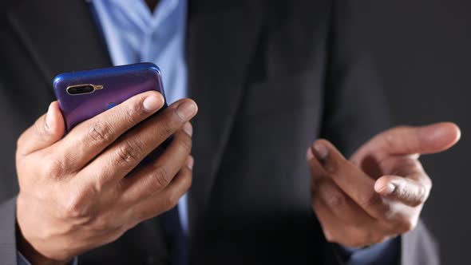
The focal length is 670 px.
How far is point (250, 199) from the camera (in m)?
0.692
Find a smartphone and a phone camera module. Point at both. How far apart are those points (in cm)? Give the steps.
Smartphone: pixel (103, 89), depth ≈ 47.4 cm
Phone camera module: pixel (81, 89), depth ≈ 47.1 cm
Difference in the image plane ≈ 1.5 cm
Depth difference = 47.4 - 47.1 = 0.3 cm
Distance = √(difference in the image plane² + depth difference²) = √(1.5² + 0.3²) = 1.5 cm
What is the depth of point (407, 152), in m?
0.586
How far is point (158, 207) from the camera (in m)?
0.529
